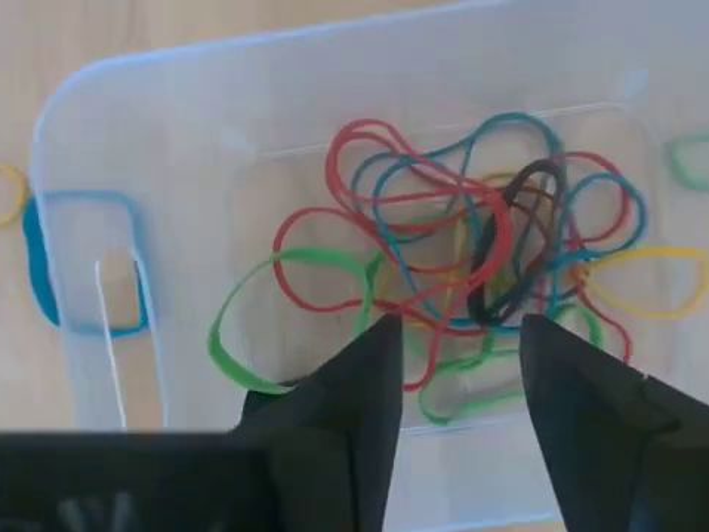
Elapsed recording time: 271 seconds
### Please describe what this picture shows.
Two dark gripper fingers are positioned over a translucent plastic container holding a tangle of colourful rubber bands, with a few more bands lying outside it on a light wooden surface.

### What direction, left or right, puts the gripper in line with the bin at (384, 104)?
left

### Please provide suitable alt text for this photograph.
A black gripper reaches over a clear plastic container of colourful rubber bands.

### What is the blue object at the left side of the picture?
A blue rubber band

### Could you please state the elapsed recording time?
The elapsed recording time is 271 seconds.

